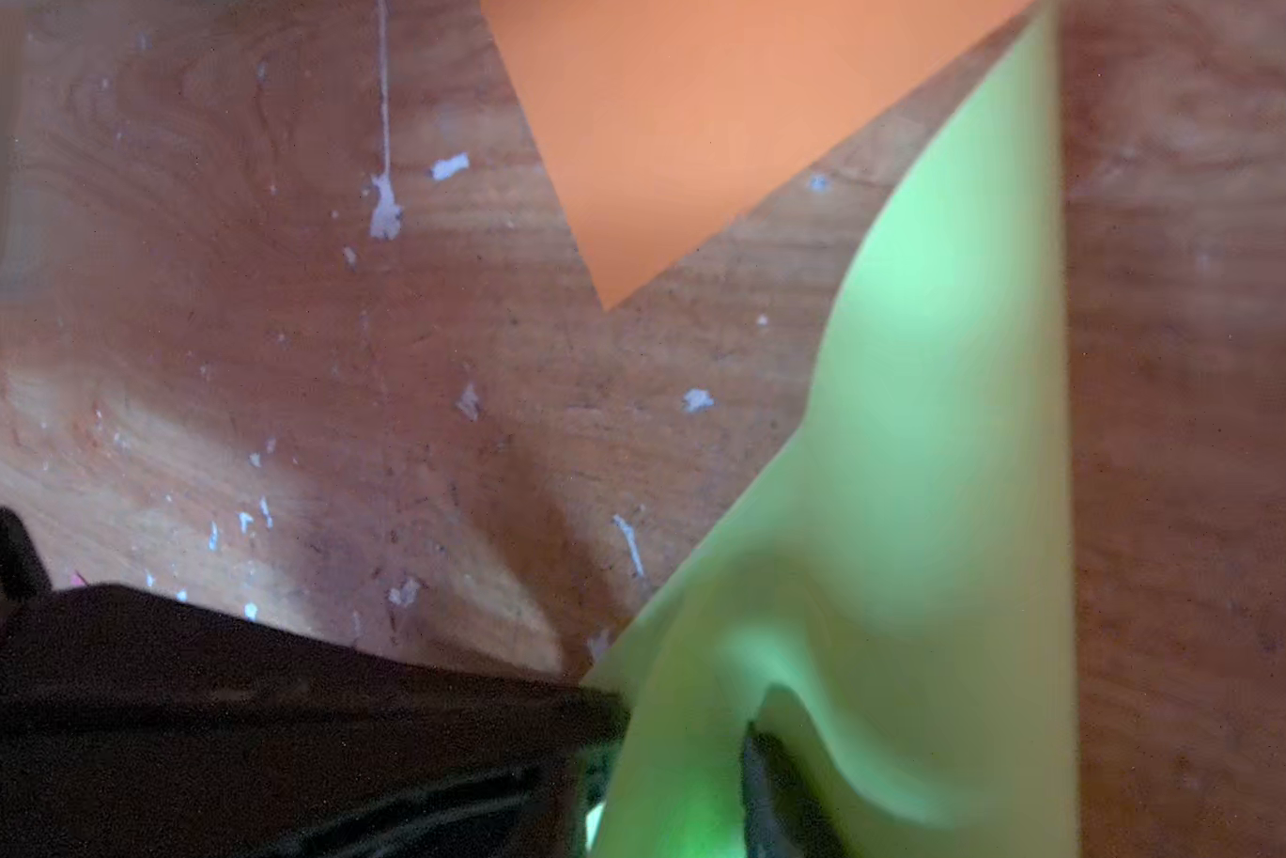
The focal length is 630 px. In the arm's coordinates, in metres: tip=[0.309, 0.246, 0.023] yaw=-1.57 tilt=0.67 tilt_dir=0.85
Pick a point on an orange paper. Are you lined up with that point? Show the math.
Orange paper: at (718, 11)
Going straight down, the gripper lands at: (669, 777)
Offset right in the picture ≈ 0.003 m
Offset up in the picture ≈ 0.108 m
Picture right, in the arm's axes = (cos(yaw), sin(yaw)) = (cos(-1.57), sin(-1.57)) = (0.001, -1.000)
Picture up, in the arm's axes = (-sin(yaw), cos(yaw)) = (1.000, 0.001)
Move = offset right × picture right + offset up × picture up = 0.003 × (0.001, -1.000) + 0.108 × (1.000, 0.001) = (0.108, -0.003) m
New position = tip + move = (0.309, 0.246) + (0.108, -0.003) = (0.417, 0.243) m
Distance to move = √(0.108² + (-0.003)²) = 0.108 m
Lined up (within 0.02 m)? 0.108 ≥ 0.02, so no
